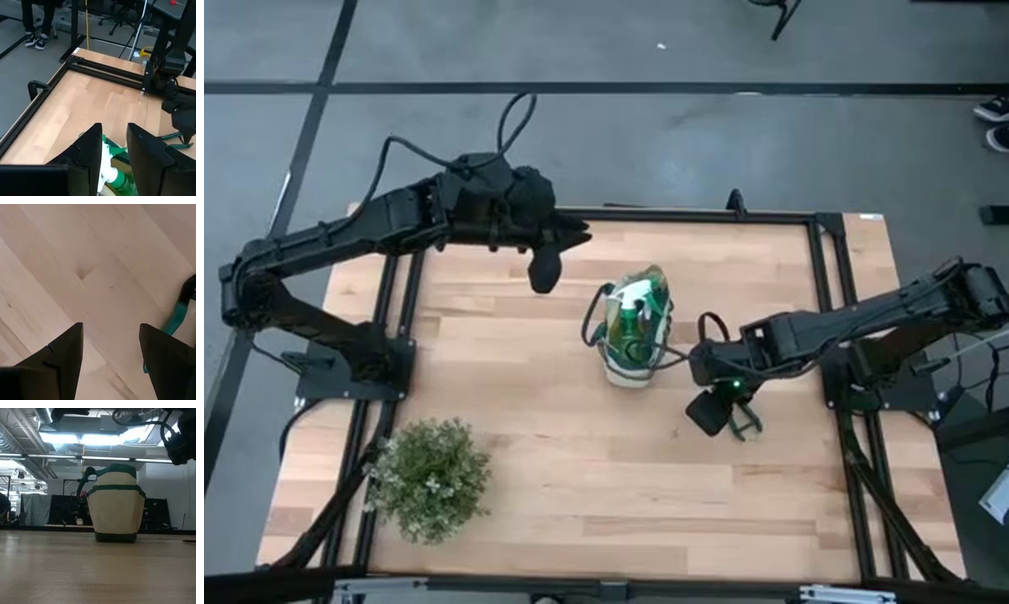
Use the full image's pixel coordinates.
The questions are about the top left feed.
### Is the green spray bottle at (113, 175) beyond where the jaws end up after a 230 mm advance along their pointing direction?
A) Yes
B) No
B

